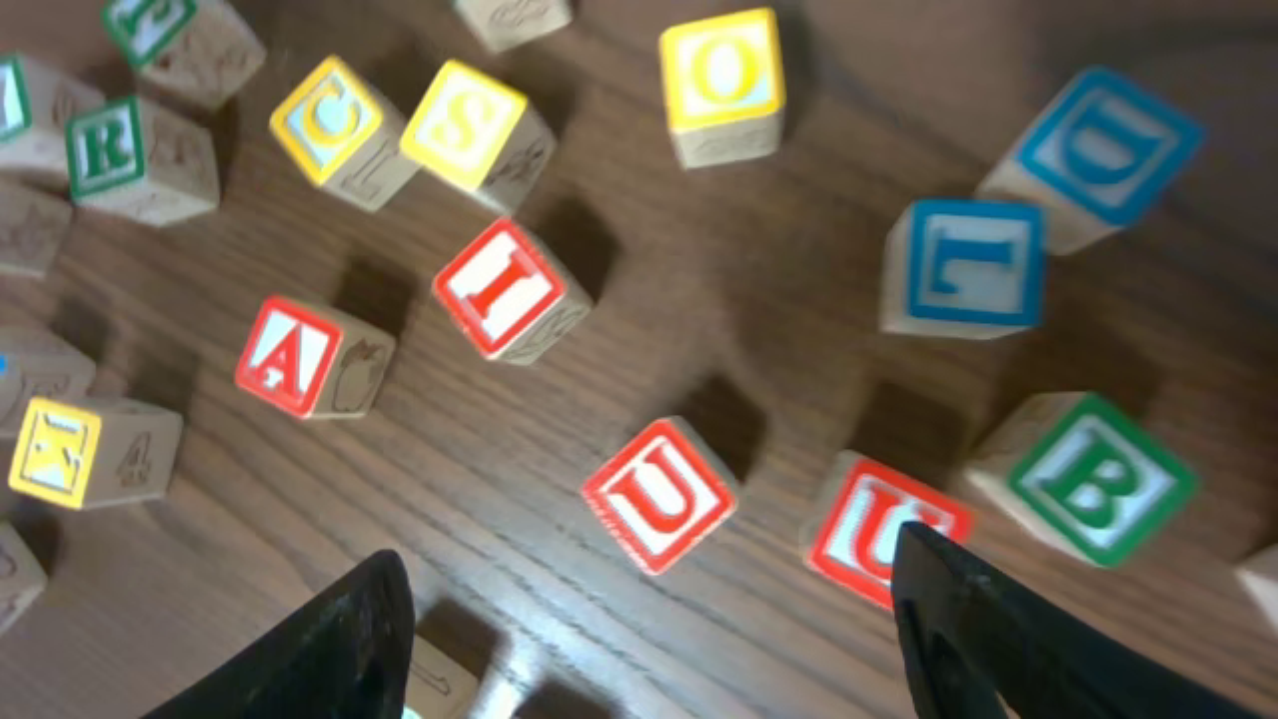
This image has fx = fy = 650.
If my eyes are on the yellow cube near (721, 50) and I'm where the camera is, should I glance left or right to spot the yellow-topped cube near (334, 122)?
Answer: left
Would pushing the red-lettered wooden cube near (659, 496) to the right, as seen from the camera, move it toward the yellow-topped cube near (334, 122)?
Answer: no
